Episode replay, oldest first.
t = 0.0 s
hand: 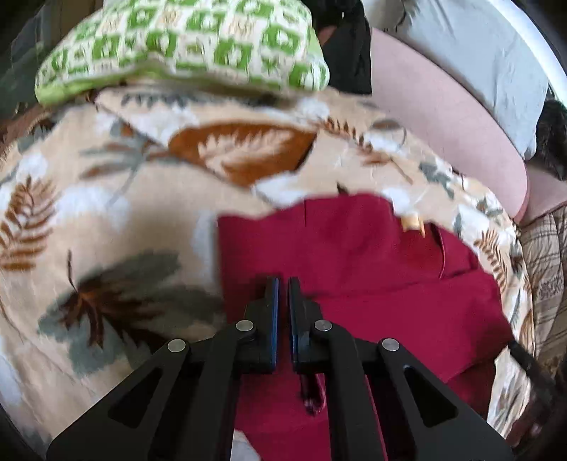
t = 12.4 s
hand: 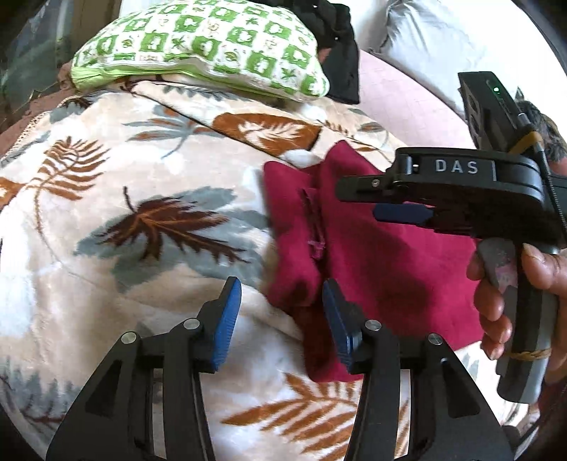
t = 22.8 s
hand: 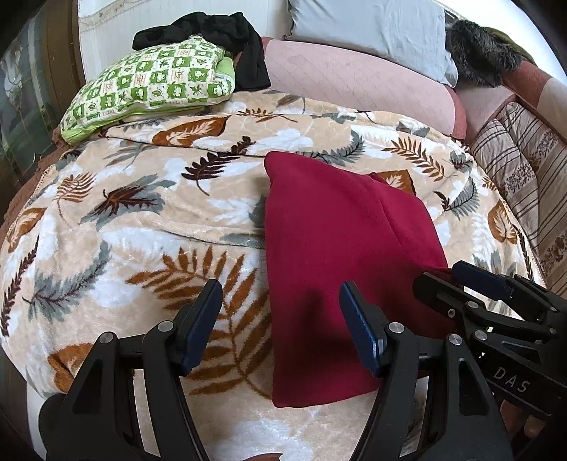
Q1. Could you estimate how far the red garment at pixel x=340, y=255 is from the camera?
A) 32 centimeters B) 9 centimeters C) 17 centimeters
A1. C) 17 centimeters

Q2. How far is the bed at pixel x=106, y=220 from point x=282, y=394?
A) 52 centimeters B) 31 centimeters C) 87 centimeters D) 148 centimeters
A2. B) 31 centimeters

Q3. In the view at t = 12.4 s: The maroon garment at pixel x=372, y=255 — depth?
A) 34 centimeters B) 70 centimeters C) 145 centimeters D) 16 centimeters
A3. D) 16 centimeters

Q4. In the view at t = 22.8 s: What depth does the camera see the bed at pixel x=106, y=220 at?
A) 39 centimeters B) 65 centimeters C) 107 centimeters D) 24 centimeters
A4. D) 24 centimeters

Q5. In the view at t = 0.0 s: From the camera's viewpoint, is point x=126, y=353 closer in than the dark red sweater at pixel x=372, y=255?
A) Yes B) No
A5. A) Yes

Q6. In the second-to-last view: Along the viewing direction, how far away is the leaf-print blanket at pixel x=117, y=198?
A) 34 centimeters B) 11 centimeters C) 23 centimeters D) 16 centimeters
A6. D) 16 centimeters

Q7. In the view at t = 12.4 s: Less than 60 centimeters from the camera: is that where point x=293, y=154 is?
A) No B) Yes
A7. B) Yes

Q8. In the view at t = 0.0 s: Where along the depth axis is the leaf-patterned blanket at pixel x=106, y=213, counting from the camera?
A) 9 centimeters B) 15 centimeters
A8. B) 15 centimeters

